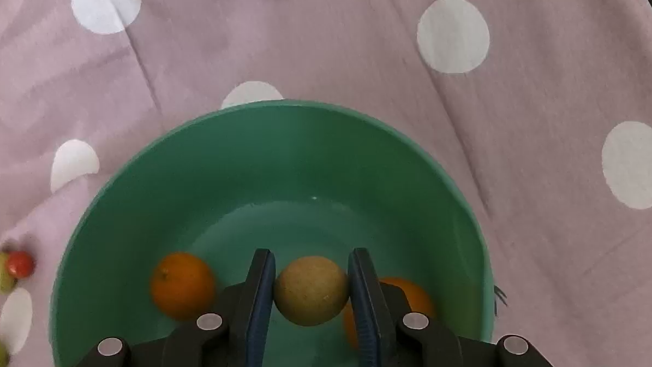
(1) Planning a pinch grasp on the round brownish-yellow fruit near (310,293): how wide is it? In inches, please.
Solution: Somewhere near 0.9 inches.
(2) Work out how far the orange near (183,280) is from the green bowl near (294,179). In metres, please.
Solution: Somewhere around 0.093 metres.
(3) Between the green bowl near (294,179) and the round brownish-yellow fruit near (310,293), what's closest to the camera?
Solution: The round brownish-yellow fruit is closer to the camera.
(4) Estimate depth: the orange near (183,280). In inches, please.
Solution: 6.8 inches from the camera.
